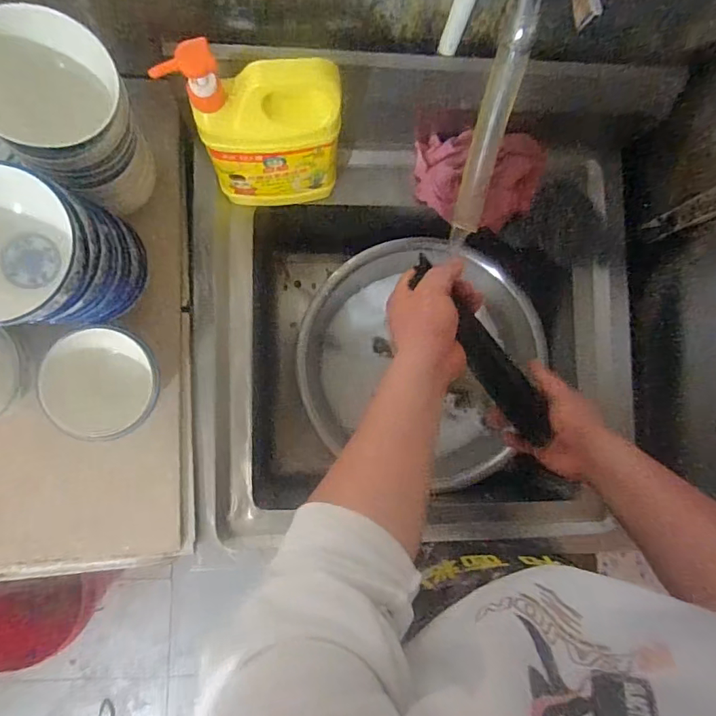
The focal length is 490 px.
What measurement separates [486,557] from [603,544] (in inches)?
8.88

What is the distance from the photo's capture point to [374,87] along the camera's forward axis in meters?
0.644

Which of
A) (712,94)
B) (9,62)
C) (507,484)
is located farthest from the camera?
(507,484)

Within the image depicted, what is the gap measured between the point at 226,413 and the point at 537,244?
494 millimetres

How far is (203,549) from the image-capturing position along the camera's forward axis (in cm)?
61.3

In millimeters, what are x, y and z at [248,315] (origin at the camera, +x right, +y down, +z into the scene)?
(-146, -56, 652)

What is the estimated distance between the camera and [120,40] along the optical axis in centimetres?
55.4

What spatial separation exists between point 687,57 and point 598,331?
1.122 ft

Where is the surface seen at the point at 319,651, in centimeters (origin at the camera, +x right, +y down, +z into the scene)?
(-2.2, 16.5, 27.5)

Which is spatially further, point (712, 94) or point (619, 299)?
point (619, 299)

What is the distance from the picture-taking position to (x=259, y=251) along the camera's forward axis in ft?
2.732

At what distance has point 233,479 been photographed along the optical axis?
0.638 metres

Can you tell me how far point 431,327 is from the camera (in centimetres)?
45.5

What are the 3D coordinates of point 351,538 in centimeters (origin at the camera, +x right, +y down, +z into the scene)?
(-0.5, 12.8, 34.7)

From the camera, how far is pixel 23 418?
0.586m

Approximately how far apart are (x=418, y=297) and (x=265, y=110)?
0.234 metres

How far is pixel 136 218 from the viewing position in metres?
0.610

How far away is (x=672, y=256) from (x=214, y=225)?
0.616m

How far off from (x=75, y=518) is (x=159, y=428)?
145mm

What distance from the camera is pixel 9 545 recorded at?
572mm

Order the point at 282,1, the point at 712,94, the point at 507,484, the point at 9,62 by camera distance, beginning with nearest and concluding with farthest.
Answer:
the point at 9,62 → the point at 282,1 → the point at 712,94 → the point at 507,484

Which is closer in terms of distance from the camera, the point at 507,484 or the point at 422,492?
the point at 422,492
